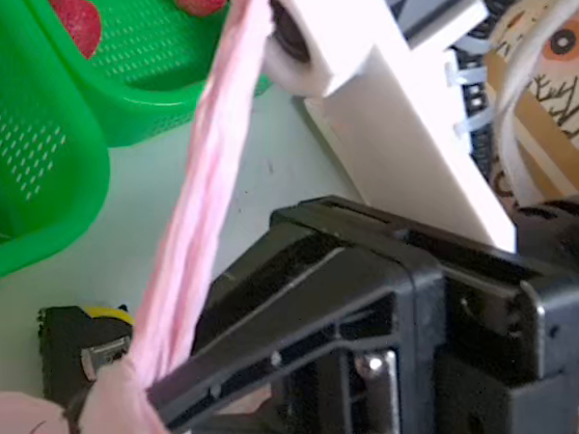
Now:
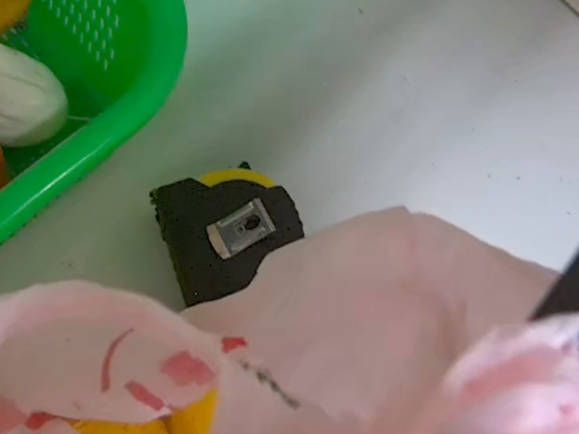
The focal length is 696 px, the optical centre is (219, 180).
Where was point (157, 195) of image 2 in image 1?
[45, 314]
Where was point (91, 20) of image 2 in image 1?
[27, 157]
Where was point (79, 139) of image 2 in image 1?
out of view
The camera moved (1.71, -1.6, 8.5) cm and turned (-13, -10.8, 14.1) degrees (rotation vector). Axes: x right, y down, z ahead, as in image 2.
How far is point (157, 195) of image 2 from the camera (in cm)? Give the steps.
Match in image 1: (45, 314)
Lens distortion: small, but non-square pixels can throw off triangulation
Depth by eye ~ 36.1 cm
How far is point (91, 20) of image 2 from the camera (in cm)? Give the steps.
Match in image 1: (27, 157)
Lens distortion: small, but non-square pixels can throw off triangulation
Depth by eye ~ 37.9 cm
